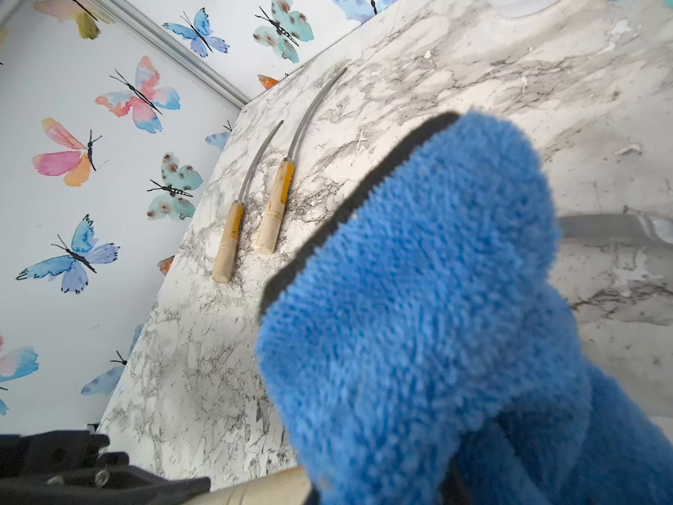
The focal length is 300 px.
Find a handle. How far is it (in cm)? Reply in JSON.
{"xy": [271, 223], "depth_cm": 38.7}
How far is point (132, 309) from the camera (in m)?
0.64
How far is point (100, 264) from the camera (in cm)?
61.1
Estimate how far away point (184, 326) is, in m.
0.48
